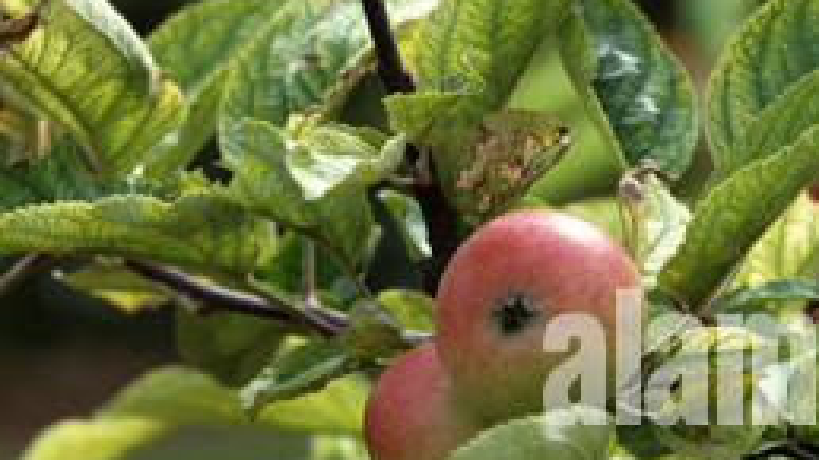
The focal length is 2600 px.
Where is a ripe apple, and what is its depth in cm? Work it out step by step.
Pixel: (525, 306)
Opposite edges: (458, 398), (588, 223)
Size in the image = sqrt((588 - 458)^2 + (398 - 223)^2) = 218 px
Real size: about 5.7 cm
Depth = focal length * real size / size in the image = 2600 * 5.7 / 218 = 68.0 cm
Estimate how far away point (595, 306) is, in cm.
67.7
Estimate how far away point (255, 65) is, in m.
0.816
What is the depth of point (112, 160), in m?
0.786
